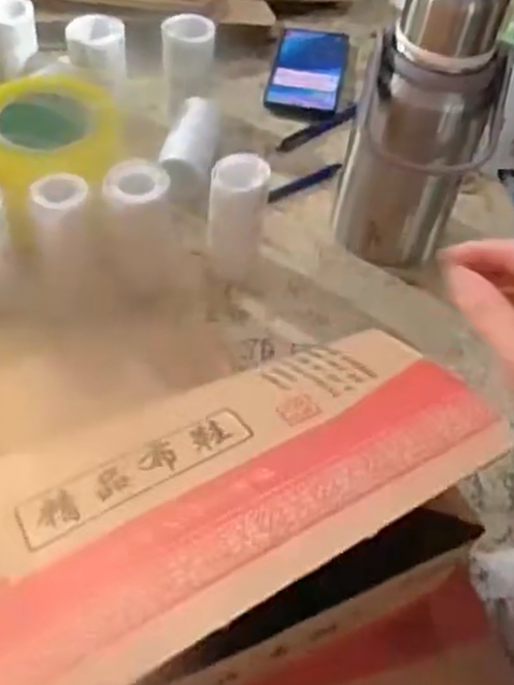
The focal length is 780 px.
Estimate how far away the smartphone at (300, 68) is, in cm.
84.2
